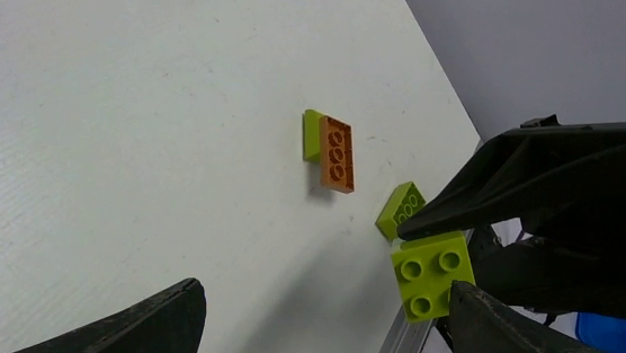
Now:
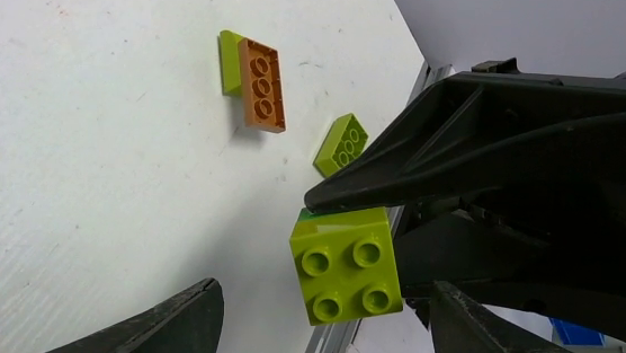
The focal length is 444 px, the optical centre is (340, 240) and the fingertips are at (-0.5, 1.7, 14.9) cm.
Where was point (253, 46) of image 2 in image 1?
[332, 122]
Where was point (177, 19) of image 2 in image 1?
[272, 101]
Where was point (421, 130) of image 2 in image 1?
[481, 175]
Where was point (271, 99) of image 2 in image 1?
[344, 165]
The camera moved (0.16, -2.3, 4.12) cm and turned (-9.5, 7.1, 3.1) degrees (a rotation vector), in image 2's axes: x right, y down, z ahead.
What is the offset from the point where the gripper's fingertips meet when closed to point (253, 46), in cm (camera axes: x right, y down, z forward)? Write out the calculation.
Same point in image 1: (332, 122)
Lens distortion: small
Without the rotation = (332, 122) rotated by (9.5, -7.1, -3.1) degrees = (265, 39)
Parallax in x = 265 − 253 = 12 px
Pixels from centre = 265 − 340 = -75 px
Depth = (focal length × move right − pixels from centre × move ahead) ÷ parallax = (444 × 0.16 − (-75) × 4.12) ÷ 12 = (71.04 − (-309)) ÷ 12 = 380.04 ÷ 12 = 31.7 cm
Right of the camera = (x − centre x) × depth ÷ focal length = (253 − 340) × 31.7 ÷ 444 = -6.2 cm
Down from the camera = (y − centre y) × depth ÷ focal length = (46 − 240) × 31.7 ÷ 444 = -13.9 cm
Offset = (right, down, depth) − fingertips = (-6.2, -13.9, 31.7) − (-0.5, 1.7, 14.9) = (-5.7, -15.6, 16.8) cm
Between the fingers? no
